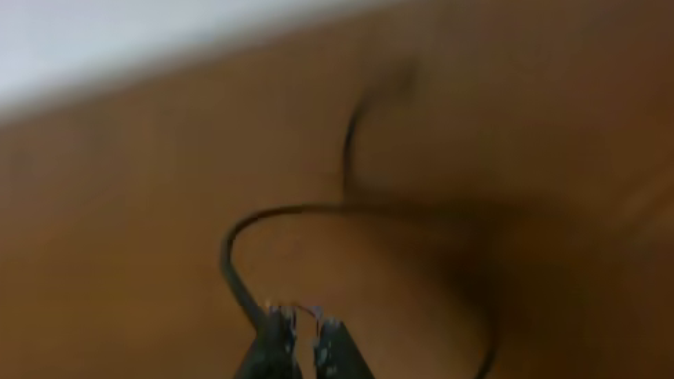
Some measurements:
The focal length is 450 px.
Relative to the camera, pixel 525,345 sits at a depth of 31 centimetres.
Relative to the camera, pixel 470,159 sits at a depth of 38 centimetres.
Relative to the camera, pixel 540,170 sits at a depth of 37 centimetres.
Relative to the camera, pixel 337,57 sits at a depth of 46 centimetres.
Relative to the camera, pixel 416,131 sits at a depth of 40 centimetres.
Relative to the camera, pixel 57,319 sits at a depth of 37 centimetres.
